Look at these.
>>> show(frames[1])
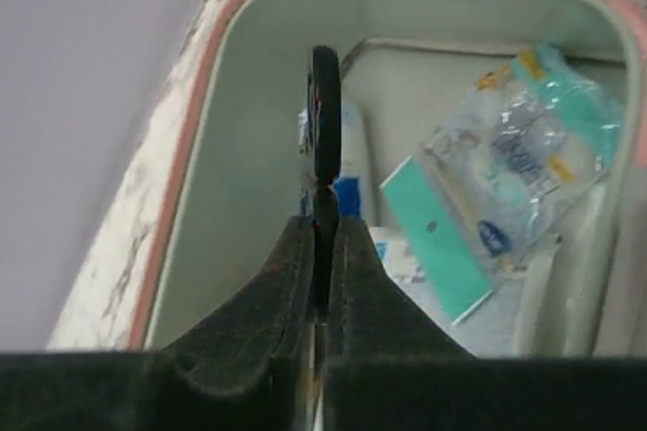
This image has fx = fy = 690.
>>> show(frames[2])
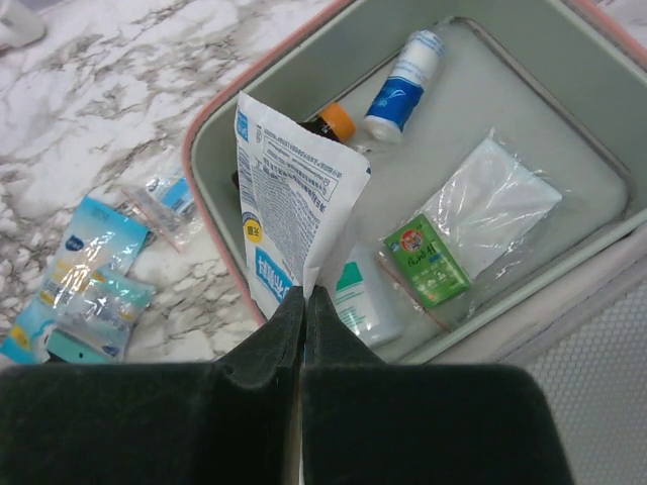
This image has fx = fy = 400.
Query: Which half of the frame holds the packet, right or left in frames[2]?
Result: Left.
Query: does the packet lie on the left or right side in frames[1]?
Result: Right.
